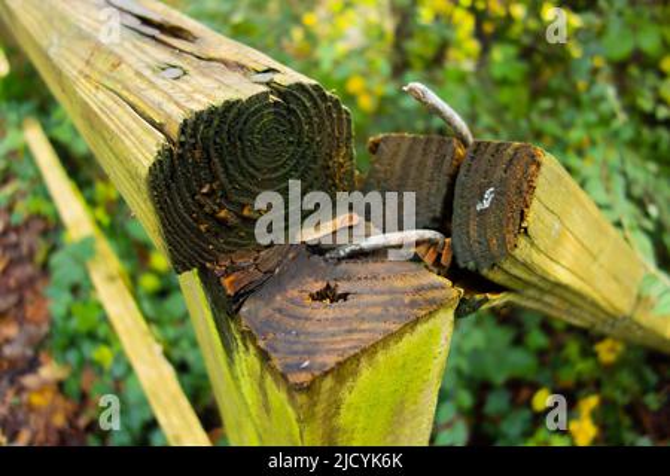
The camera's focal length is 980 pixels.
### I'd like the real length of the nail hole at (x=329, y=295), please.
~2.1 cm

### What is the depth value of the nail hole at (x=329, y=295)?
~51.1 cm

